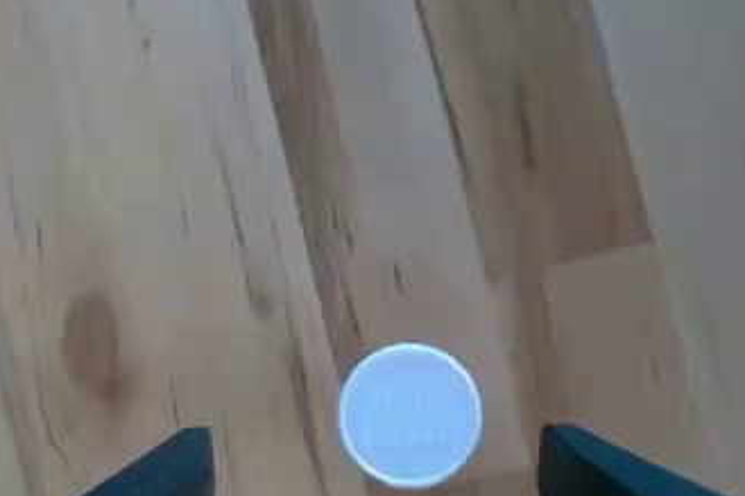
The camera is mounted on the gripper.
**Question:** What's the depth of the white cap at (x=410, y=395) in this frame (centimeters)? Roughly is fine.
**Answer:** Approx. 13 cm.

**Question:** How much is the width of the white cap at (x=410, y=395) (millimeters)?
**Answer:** Approx. 26 mm.

